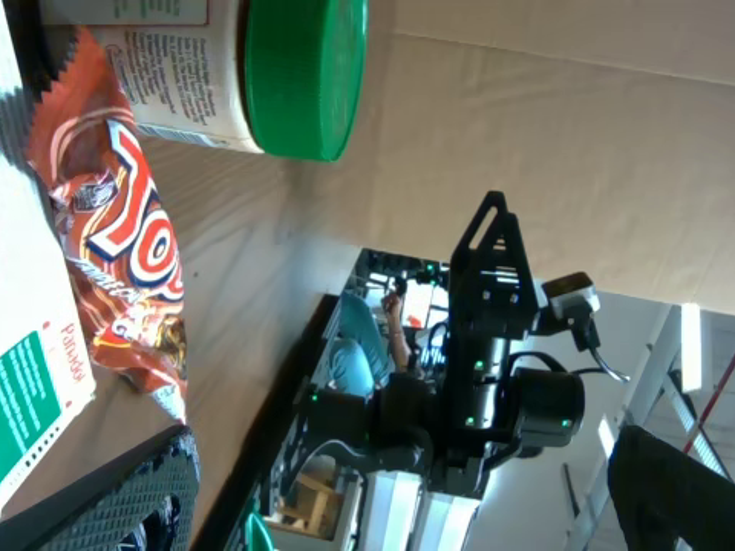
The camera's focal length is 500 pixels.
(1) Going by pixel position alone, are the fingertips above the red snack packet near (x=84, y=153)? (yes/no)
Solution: no
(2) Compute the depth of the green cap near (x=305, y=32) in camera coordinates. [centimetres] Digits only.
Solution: 13.3
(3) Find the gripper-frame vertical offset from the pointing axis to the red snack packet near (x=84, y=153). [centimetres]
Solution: up: 4.5
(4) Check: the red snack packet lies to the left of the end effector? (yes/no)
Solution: yes
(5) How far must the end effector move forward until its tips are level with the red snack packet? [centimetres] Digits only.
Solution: 5.6
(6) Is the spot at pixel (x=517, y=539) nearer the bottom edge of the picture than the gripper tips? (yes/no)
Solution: yes
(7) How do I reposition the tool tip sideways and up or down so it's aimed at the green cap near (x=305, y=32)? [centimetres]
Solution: left: 2.6, then up: 7.2
